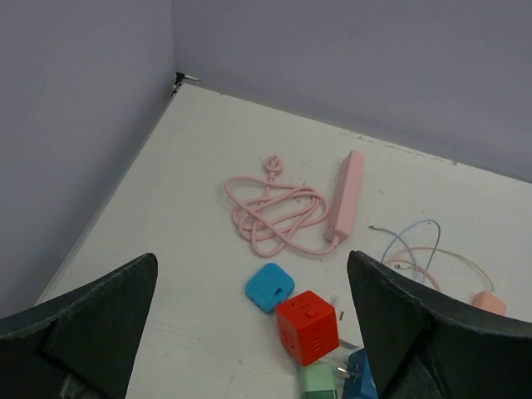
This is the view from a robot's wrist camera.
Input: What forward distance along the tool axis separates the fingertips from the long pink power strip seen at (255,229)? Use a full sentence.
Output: In the pointing direction, the distance still to close between the jaws and the long pink power strip seen at (255,229) is 24.2 centimetres.
